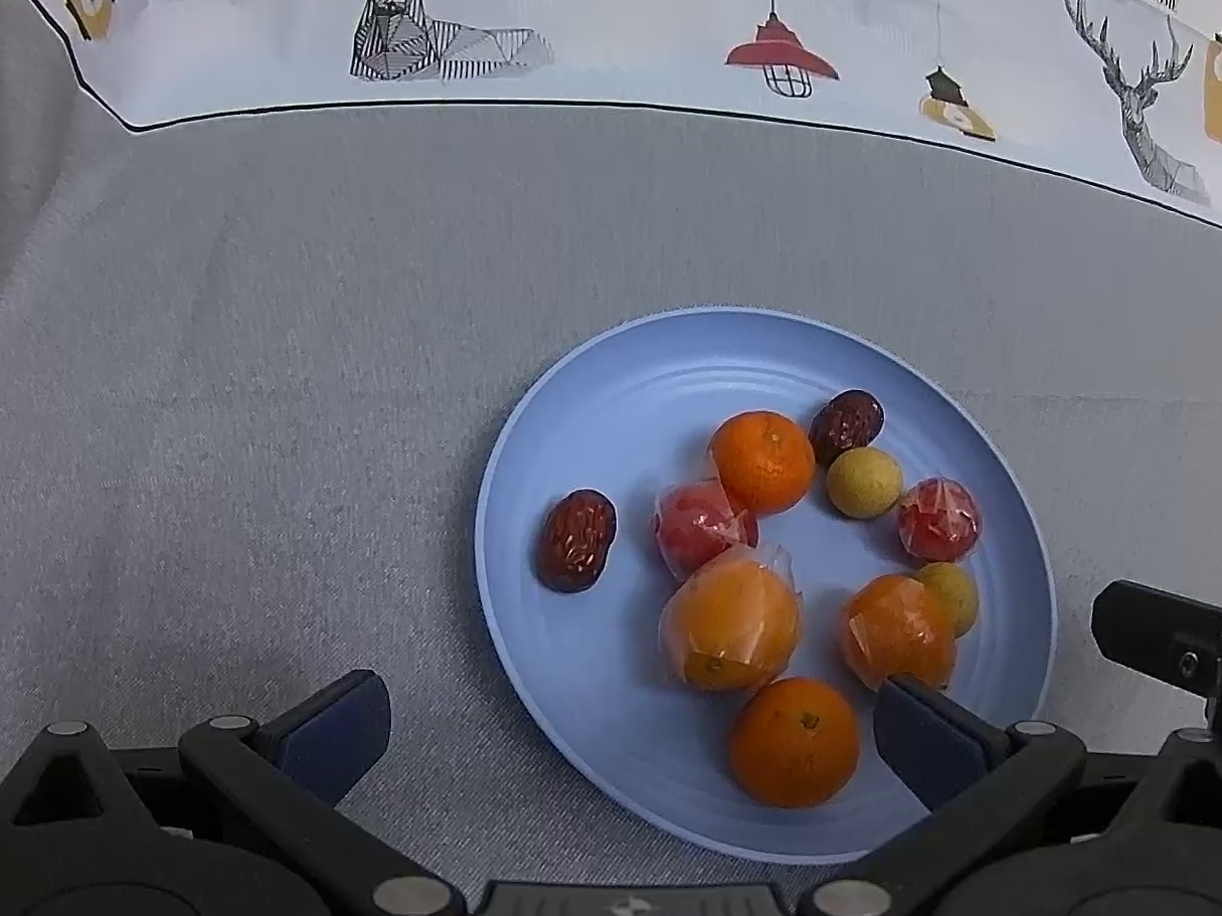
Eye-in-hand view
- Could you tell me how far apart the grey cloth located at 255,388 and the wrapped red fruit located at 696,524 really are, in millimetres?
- ~171 millimetres
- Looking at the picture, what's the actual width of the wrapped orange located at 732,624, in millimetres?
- 43 millimetres or so.
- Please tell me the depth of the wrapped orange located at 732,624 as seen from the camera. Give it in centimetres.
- The depth is 20.3 centimetres.
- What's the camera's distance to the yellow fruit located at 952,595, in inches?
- That's 9.2 inches.
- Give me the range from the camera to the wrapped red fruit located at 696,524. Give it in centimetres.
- Depth: 22.8 centimetres.
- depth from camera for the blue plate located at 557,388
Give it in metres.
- I'd estimate 0.249 metres.
